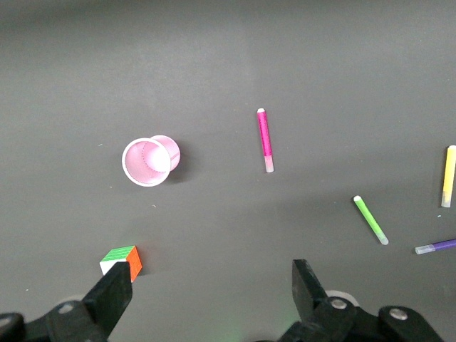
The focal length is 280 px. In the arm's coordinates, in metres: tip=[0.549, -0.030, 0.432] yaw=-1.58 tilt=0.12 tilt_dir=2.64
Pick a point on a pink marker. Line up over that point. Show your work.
Pink marker: pixel (261, 115)
Where the gripper would land: (237, 163)
Gap right in the picture ≈ 0.052 m
Gap up in the picture ≈ 0.099 m
Picture right, in the arm's axes = (cos(yaw), sin(yaw)) = (cos(-1.58), sin(-1.58)) = (-0.009, -1.000)
Picture up, in the arm's axes = (-sin(yaw), cos(yaw)) = (1.000, -0.009)
Move = gap right × picture right + gap up × picture up = 0.052 × (-0.009, -1.000) + 0.099 × (1.000, -0.009) = (0.099, -0.053) m
New position = tip + move = (0.549, -0.030) + (0.099, -0.053) = (0.648, -0.083) m
Distance to move = √(0.099² + (-0.053)²) = 0.112 m
Lined up before moving (within 0.02 m)? 0.112 ≥ 0.02, so no
